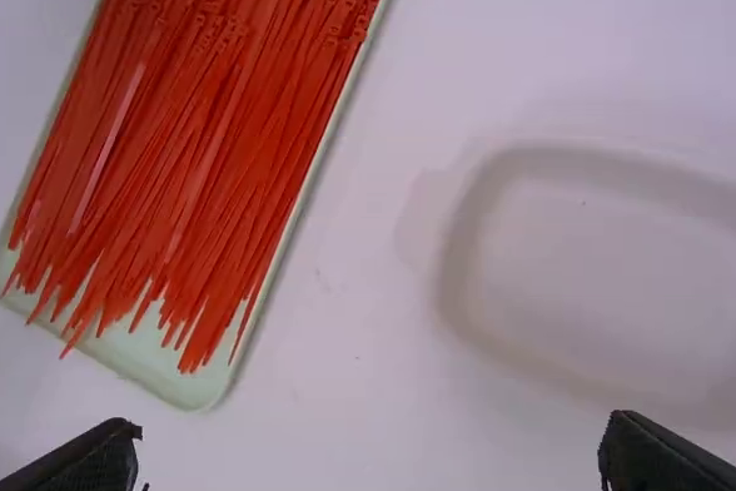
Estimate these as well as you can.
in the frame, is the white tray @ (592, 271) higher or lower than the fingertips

higher

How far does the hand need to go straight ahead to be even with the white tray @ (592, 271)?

192 mm

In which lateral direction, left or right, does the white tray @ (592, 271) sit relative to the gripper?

right

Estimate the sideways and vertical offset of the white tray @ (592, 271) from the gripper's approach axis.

133 mm right, then 60 mm down

